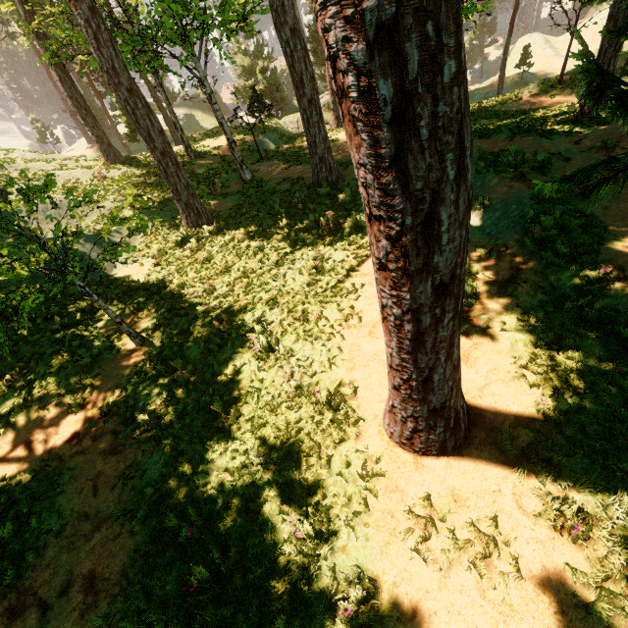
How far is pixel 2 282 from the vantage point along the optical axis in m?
12.0

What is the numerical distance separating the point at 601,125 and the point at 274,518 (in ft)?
55.9

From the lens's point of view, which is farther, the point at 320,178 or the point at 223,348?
the point at 320,178

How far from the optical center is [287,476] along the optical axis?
215 inches

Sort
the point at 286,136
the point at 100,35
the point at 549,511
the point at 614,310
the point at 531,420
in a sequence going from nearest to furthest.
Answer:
1. the point at 549,511
2. the point at 531,420
3. the point at 614,310
4. the point at 100,35
5. the point at 286,136

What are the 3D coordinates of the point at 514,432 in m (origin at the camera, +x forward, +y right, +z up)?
(4.89, 3.13, -1.84)

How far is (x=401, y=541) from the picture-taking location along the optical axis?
438 cm

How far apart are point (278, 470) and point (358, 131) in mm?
5395

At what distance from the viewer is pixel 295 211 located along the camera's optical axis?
13195 mm

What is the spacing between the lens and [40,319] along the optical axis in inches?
402

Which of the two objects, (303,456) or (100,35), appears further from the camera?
(100,35)

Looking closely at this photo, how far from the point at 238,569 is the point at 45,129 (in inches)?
2843

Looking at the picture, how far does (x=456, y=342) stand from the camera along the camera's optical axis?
146 inches

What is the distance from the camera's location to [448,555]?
13.6ft

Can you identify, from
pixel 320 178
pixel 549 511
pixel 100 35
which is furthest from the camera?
pixel 320 178

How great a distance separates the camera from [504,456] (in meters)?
4.71

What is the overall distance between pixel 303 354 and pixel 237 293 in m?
3.82

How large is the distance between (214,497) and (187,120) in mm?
67475

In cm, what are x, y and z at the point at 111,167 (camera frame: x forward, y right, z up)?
(2139, -1380, 999)

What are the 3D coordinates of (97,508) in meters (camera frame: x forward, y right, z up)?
(6.04, -4.16, -3.75)

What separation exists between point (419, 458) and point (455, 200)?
4.25m

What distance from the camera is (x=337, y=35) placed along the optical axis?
1.81 meters

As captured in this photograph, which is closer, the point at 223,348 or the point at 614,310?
the point at 614,310
